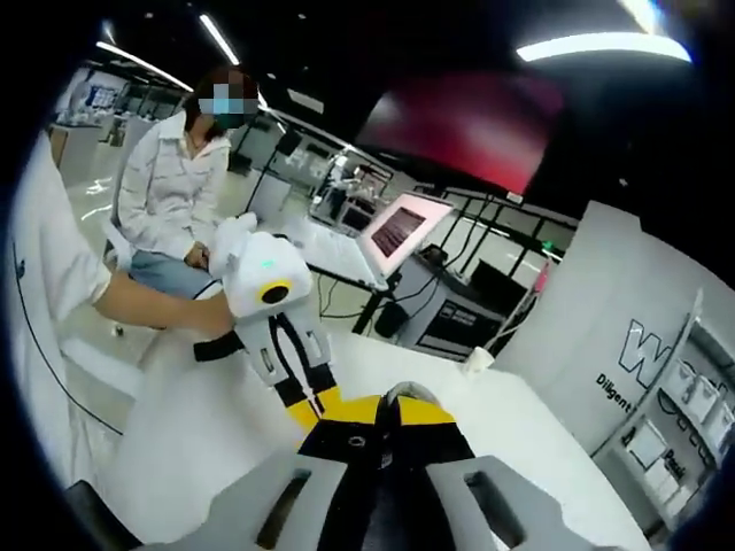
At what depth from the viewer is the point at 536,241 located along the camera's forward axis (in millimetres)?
3303

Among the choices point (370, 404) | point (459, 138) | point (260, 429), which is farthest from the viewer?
point (459, 138)

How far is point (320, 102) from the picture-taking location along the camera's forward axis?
3.556 meters

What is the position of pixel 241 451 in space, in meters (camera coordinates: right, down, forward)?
(-0.155, 0.181, 0.186)

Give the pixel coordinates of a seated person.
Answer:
[172, 195]

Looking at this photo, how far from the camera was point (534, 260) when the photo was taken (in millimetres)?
3274

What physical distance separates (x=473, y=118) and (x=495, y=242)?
13.441 feet

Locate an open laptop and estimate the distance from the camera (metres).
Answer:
[389,230], 0.660 metres

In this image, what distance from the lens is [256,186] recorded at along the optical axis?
2941mm

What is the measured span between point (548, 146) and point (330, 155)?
6.274m

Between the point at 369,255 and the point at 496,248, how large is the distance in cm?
399.4

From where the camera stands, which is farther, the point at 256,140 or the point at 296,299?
the point at 256,140

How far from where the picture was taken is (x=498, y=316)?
2.455 metres

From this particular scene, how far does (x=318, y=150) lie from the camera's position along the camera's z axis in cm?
538.6

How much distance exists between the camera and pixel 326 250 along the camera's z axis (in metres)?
0.576

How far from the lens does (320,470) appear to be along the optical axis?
0.049m

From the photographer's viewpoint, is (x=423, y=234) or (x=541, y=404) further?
(x=541, y=404)

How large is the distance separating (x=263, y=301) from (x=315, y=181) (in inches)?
248.99

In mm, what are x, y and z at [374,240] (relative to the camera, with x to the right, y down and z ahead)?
(-23, -132, 686)

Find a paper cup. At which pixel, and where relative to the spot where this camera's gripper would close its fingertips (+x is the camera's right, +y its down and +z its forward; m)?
[477,361], offset (0.264, 0.163, 0.523)
